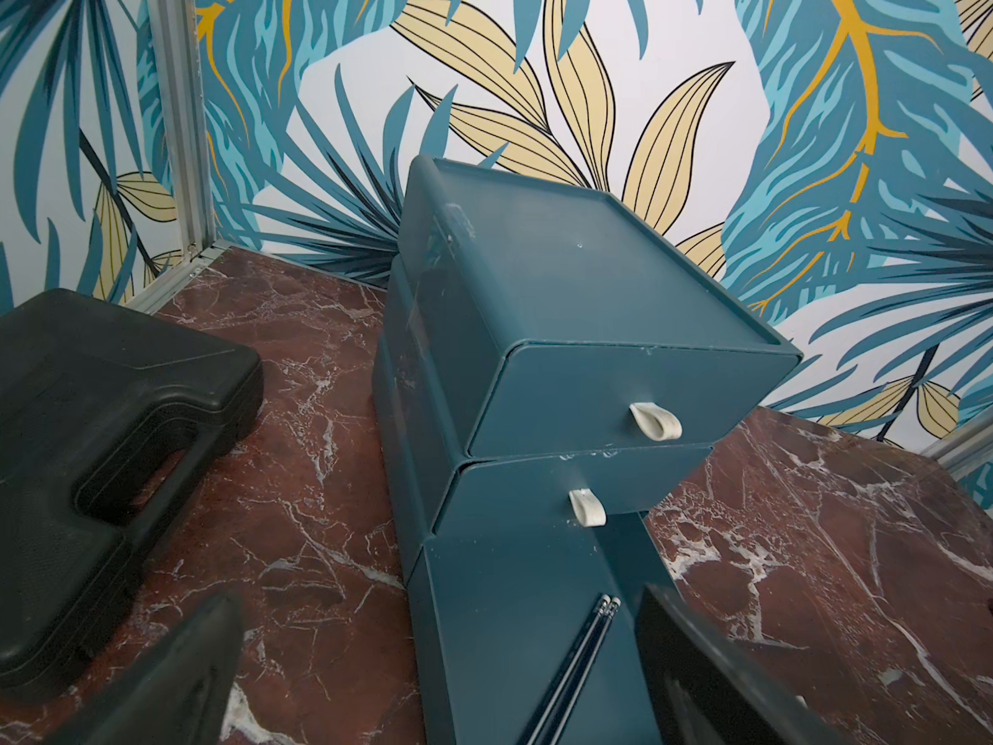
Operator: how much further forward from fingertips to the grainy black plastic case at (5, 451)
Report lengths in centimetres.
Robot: Estimated 13.7 centimetres.
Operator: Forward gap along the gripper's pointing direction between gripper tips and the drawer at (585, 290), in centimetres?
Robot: About 15.0 centimetres.
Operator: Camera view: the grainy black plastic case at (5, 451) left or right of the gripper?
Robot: Left for the grainy black plastic case at (5, 451).
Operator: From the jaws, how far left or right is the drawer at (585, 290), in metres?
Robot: That's 0.077 metres to the right.
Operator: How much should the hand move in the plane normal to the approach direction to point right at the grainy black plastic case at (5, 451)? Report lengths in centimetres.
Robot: The gripper should go 25.5 centimetres to the left and 6.2 centimetres down.
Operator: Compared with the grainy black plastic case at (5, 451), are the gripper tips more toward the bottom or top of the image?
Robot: The gripper tips are closer to the bottom edge than the grainy black plastic case at (5, 451).
